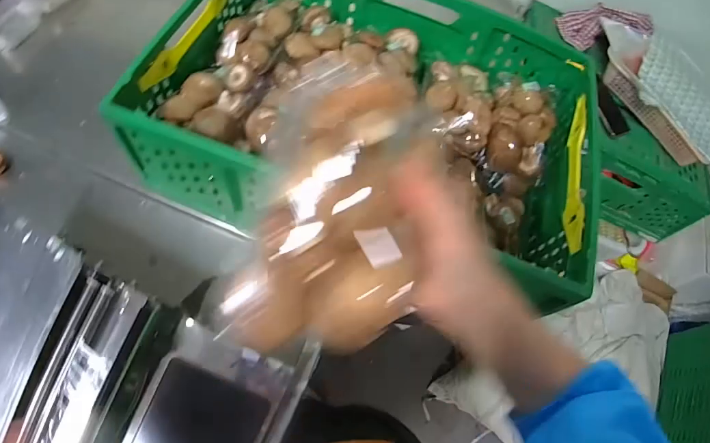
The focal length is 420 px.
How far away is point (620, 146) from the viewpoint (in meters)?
0.806

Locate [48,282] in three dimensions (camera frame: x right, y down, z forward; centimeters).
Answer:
(-34.4, 7.9, 38.1)

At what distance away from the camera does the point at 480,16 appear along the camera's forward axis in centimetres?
58.6

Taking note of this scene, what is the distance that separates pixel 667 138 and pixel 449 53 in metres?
0.632

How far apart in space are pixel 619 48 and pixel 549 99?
384 millimetres

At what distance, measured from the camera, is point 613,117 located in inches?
31.98

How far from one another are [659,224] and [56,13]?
5.487 feet

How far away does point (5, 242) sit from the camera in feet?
1.250

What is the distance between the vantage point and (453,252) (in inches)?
10.85

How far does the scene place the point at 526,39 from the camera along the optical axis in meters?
0.589

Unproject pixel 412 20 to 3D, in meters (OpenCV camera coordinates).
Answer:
(0.111, -0.352, 0.678)

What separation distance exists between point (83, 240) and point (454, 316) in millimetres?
572

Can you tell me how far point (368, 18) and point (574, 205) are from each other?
0.452m

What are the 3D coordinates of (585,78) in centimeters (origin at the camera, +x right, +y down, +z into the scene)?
(38.6, -22.0, 58.2)

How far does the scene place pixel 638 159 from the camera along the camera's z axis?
0.819 metres

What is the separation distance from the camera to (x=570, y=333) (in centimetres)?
131.9

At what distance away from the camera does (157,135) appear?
0.433m
